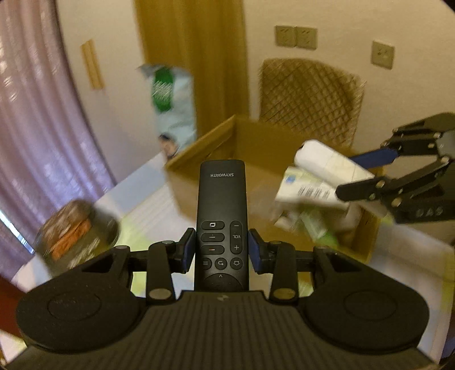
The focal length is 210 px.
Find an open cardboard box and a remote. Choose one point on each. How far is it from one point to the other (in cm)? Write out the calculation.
Open cardboard box: pixel (256, 148), depth ≈ 47.4 cm
Remote: pixel (222, 225), depth ≈ 15.3 cm
Difference in the image plane ≈ 13.2 cm
Depth difference = 47.4 - 15.3 = 32.1 cm
Straight-line distance = √(difference in the image plane² + depth difference²) = √(13.2² + 32.1²) = 34.7 cm
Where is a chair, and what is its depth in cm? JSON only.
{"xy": [310, 94], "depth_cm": 69.1}
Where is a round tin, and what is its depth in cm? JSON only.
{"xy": [77, 230], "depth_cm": 31.0}
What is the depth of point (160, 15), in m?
0.424
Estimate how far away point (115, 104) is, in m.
0.719
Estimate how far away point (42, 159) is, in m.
0.912
